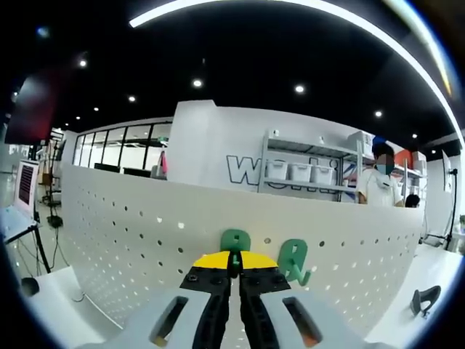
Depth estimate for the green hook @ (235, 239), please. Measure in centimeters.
12 centimeters

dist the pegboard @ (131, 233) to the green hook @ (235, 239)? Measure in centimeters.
12 centimeters

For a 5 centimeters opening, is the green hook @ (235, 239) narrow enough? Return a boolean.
True

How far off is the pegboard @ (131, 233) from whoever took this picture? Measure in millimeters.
139 millimeters

